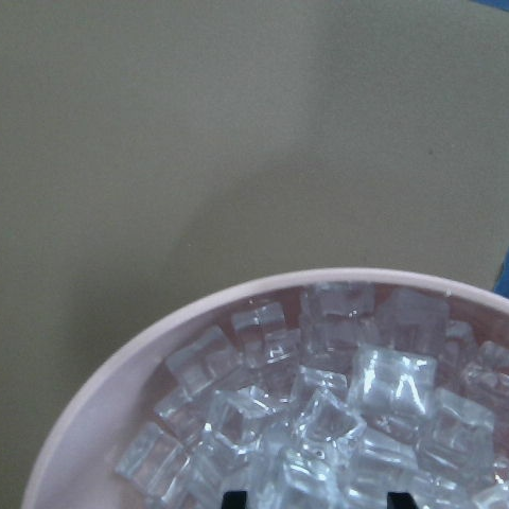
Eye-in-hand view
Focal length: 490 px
Edge to edge, the ice at 206,360 spans 2.4 cm.
